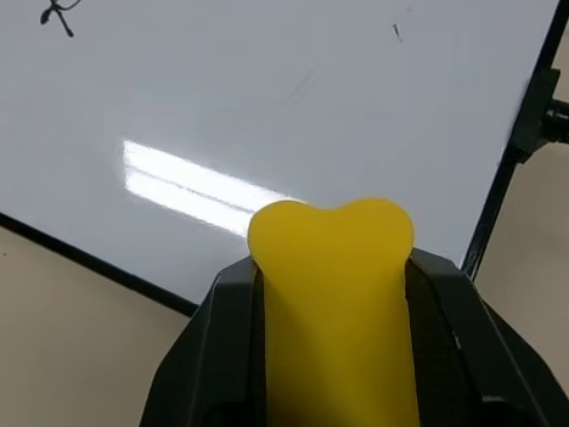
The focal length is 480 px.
How much farther from the viewer is pixel (393,60) than the yellow eraser at (344,336), in millimeters? Reply in plain English.
Answer: The difference in camera distance, pixel (393,60) minus the yellow eraser at (344,336), is 96 mm.
Tell me how far into the scene pixel (438,69) sits, measured from the camera. In millimeters, please. Reply in plain English.
Answer: In camera coordinates, pixel (438,69) has a depth of 181 mm.
Tell me if pixel (376,251) is farther away than pixel (450,95).
Answer: No.
Calculate the distance from the yellow eraser at (344,336) to pixel (393,60). In millimeters, please. Reply in plain English.
Answer: The yellow eraser at (344,336) and pixel (393,60) sit about 129 mm from each other.
Report the depth value at pixel (444,62). In millimeters, please. Reply in plain English.
Answer: Pixel (444,62) is at a depth of 181 mm.
